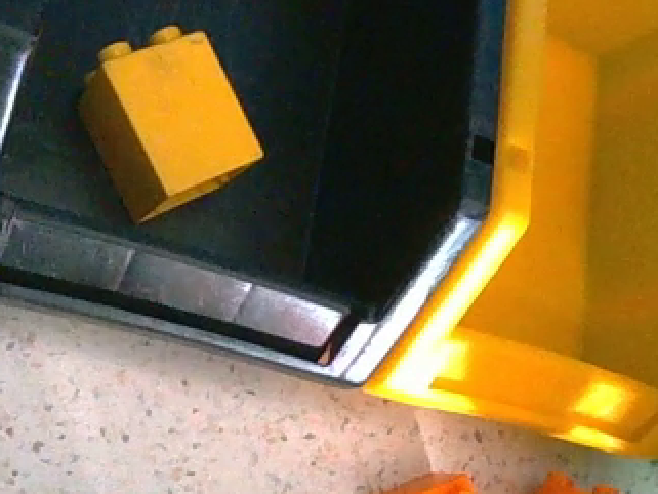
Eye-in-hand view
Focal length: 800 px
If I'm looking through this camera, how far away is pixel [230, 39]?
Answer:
Around 26.3 centimeters.
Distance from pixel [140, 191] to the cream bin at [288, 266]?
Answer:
I can't answer that: there isn't a cream bin in the photo.
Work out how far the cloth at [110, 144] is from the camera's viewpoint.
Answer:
I can't see the cloth here.
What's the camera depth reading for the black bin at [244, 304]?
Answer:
Estimated at 20.5 centimeters.
